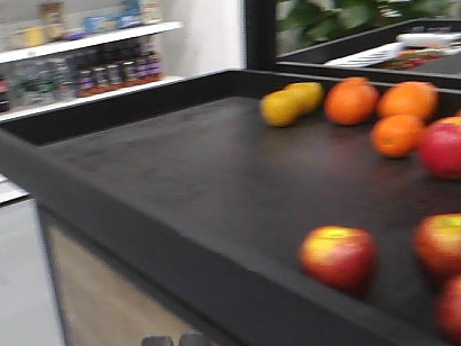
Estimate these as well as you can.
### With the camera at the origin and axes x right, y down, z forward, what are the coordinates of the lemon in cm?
(20.4, -24.5, 104.1)

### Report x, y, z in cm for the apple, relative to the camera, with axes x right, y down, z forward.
(17.8, 1.7, 58.6)

